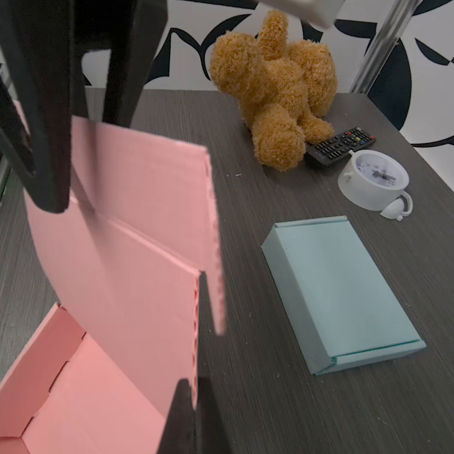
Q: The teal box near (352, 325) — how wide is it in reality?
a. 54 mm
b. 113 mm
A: b
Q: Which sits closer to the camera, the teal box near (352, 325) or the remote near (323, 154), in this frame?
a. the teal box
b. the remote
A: a
